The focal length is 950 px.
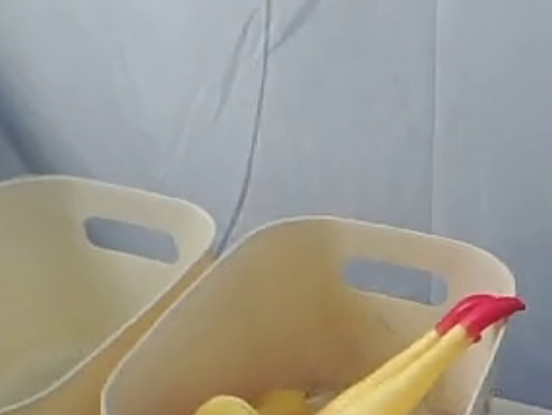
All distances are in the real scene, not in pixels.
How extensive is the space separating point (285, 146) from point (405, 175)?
0.12 metres

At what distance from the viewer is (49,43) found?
0.97 m

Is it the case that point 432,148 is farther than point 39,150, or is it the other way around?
point 39,150

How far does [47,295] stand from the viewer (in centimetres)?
72.5

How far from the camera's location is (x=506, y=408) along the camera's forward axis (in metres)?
0.69

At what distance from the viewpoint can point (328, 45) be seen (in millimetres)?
802

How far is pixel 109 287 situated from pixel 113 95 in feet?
0.96

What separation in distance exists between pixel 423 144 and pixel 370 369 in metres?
0.21

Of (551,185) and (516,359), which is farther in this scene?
(516,359)

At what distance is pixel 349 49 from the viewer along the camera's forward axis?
792 millimetres

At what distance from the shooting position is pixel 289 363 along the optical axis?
66.8cm

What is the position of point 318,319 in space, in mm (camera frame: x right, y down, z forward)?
(30, 78, 666)

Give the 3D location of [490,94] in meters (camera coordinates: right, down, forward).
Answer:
(0.168, -0.089, 0.739)

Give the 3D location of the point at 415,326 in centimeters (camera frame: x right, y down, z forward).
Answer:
(9.5, 8.1, 64.2)

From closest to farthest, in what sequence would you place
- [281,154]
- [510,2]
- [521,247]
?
[510,2] → [521,247] → [281,154]

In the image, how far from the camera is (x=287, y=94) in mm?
843

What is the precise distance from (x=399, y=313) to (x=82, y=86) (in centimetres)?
47.0

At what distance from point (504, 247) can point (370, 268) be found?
17.0 cm

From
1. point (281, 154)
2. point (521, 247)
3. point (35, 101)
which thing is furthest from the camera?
point (35, 101)

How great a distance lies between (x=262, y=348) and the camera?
25.38 inches

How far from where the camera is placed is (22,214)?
2.306 ft

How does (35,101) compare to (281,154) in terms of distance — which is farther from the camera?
(35,101)

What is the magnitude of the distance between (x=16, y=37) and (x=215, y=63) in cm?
22.7
